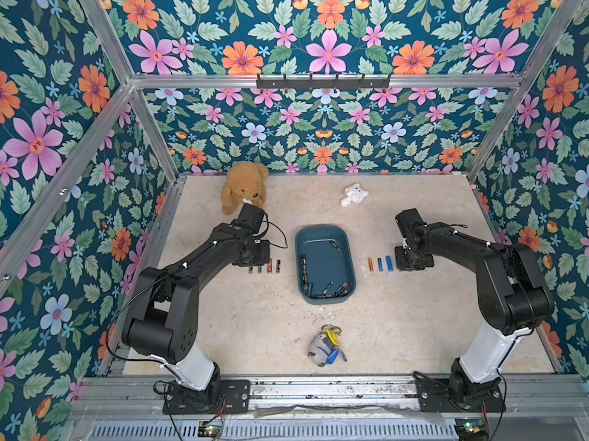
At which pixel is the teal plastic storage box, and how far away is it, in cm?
(326, 265), 97.5 cm
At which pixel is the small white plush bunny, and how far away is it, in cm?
(354, 193), 113.1 cm
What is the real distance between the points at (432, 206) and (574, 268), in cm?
43.7
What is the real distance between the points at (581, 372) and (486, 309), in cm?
52.1
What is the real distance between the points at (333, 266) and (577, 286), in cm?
63.7
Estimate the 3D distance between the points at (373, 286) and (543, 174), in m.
0.591
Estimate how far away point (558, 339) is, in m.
0.855
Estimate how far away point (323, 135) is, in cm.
113.2
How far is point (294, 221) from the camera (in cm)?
110.0
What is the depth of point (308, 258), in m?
0.991
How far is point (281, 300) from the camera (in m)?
0.915
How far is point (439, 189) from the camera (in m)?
1.200
